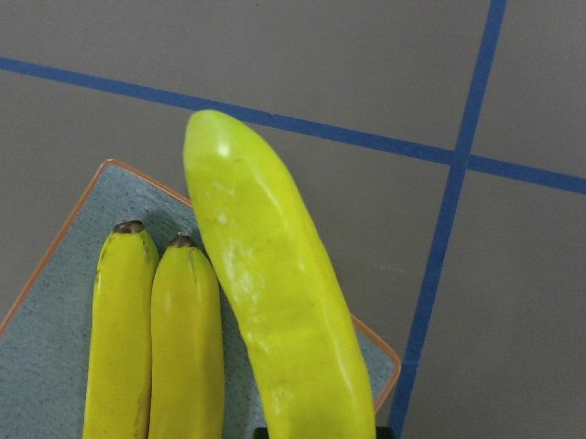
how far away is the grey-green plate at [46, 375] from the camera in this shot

About 26.8 cm from the camera.

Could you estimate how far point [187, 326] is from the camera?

About 22.9 cm.

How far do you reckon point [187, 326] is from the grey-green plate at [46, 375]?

Somewhere around 11.5 cm.

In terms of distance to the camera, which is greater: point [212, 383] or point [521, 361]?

The more distant is point [521, 361].

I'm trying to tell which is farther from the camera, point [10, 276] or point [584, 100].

The farther one is point [10, 276].

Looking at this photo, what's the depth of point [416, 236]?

Its depth is about 28.4 cm.

